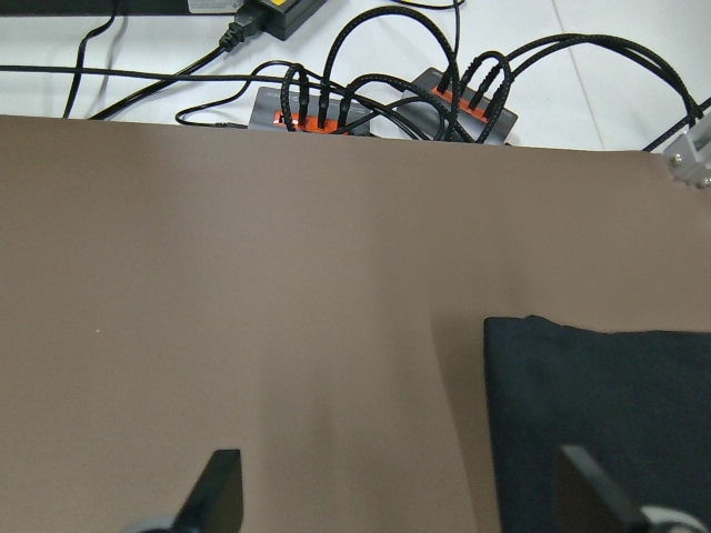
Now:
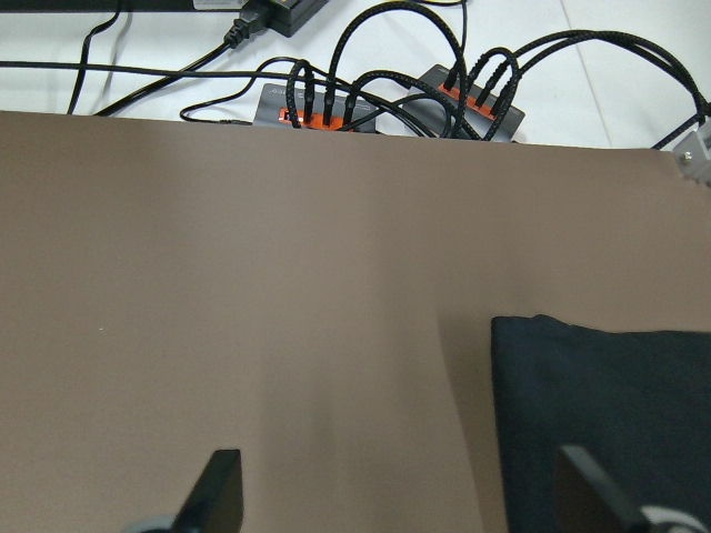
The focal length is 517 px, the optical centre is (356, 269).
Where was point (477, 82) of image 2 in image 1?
[470, 85]
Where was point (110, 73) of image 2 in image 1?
[106, 77]
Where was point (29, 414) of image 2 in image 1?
[26, 416]
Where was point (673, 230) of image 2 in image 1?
[664, 231]
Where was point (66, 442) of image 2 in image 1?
[63, 444]
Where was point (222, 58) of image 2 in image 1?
[217, 61]
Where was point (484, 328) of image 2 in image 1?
[478, 328]
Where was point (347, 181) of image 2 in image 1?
[341, 184]
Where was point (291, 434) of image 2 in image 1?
[287, 435]
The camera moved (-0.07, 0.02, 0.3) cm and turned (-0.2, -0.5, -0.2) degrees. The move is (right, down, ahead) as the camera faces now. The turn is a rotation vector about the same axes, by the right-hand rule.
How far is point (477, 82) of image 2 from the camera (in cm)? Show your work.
Match in image 1: (470, 85)
Lens distortion: small
Without the rotation = (470, 85) rotated by (0.2, 0.5, 0.2) degrees = (476, 83)
Disparity in x = 476 - 477 = -1 px, too small to triangulate
Depth by eye ~ 45.3 cm
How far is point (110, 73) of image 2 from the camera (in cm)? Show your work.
Match in image 1: (106, 77)
Lens distortion: small
Without the rotation = (106, 77) rotated by (0.2, 0.5, 0.2) degrees = (112, 75)
Disparity in x = 112 - 110 = 2 px, too small to triangulate
Depth by eye ~ 40.0 cm
